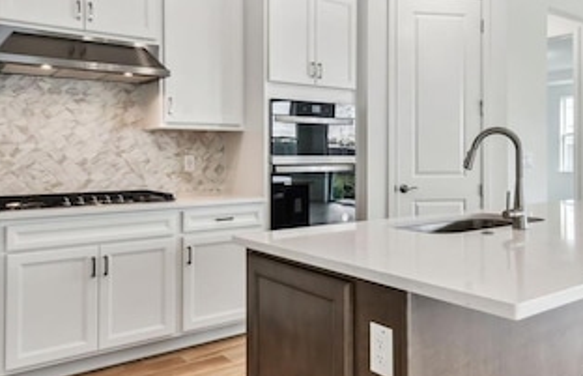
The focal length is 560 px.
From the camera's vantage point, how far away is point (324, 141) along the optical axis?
12.9ft

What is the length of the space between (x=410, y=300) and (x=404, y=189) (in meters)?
2.84

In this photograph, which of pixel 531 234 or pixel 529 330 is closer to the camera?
pixel 529 330

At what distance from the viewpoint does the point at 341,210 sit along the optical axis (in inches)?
158

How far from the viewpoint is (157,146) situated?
3.84 m

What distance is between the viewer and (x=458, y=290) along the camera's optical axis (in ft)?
3.83

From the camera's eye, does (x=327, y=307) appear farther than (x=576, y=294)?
Yes

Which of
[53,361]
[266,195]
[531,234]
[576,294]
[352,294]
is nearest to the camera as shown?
[576,294]

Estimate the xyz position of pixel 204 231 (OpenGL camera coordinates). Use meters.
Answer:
(-0.51, -0.25, -3.44)

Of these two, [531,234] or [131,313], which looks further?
[131,313]

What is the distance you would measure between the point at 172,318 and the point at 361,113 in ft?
6.33

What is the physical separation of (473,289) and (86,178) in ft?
9.61

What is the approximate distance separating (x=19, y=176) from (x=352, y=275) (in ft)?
8.44

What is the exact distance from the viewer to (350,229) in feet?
6.89

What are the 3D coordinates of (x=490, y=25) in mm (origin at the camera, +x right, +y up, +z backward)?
(1542, 1256, -4181)

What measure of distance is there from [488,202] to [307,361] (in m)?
3.01

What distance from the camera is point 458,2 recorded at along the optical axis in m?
4.15

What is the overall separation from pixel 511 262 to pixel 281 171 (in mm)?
2371

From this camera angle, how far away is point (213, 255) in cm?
349

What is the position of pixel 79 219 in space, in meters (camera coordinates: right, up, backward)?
(-1.10, -0.16, -3.02)

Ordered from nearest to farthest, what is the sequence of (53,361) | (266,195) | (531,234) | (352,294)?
(352,294)
(531,234)
(53,361)
(266,195)

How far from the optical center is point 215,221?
11.5 feet

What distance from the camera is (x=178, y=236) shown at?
11.0 feet
